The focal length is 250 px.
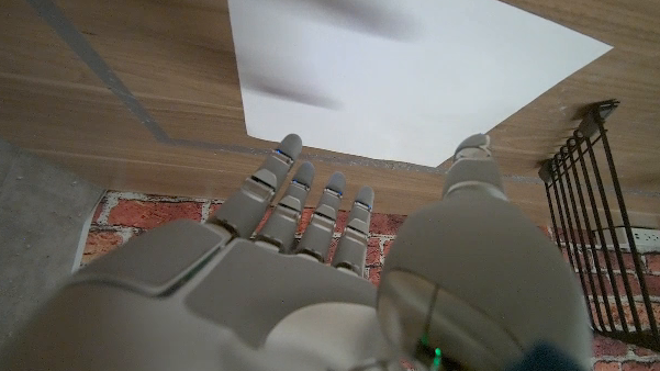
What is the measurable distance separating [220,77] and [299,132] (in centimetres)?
10.1

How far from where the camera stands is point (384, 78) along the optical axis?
22.3cm

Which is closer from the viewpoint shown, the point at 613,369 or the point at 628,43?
the point at 628,43

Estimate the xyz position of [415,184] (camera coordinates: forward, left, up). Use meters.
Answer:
(0.447, -0.159, 0.000)

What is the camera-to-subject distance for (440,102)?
24.9 centimetres

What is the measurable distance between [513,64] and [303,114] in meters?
0.20

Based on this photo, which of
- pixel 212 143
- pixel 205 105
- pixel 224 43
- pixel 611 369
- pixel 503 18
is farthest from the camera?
pixel 611 369

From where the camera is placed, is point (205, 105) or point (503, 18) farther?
point (205, 105)

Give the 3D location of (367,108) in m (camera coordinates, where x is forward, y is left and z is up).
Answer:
(0.262, -0.040, 0.075)

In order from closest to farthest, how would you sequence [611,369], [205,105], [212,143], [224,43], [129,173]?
[224,43] < [205,105] < [212,143] < [129,173] < [611,369]

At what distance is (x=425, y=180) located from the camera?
431 millimetres

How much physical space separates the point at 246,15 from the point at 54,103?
258 mm

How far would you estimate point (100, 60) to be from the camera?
0.738 ft

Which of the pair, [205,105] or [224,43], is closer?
[224,43]

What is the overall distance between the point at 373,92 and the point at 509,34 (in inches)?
4.32

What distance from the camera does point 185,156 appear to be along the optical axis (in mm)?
379

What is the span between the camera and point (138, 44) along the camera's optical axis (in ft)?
0.68

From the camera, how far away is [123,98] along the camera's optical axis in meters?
0.27

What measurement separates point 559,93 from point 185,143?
0.43 m

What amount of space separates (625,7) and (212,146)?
1.345 ft

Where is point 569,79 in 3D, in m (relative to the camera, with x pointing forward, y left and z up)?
(0.212, -0.212, 0.086)

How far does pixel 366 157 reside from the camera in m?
0.36

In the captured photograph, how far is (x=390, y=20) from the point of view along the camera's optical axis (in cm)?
17.6
